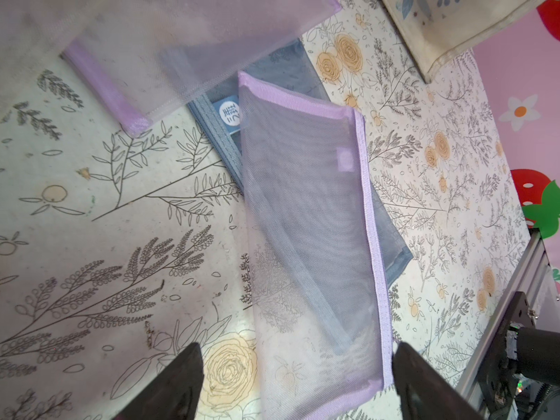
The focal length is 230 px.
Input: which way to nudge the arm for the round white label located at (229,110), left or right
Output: left
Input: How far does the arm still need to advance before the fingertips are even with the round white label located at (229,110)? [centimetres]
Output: 11.5
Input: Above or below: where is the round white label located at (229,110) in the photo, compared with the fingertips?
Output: above
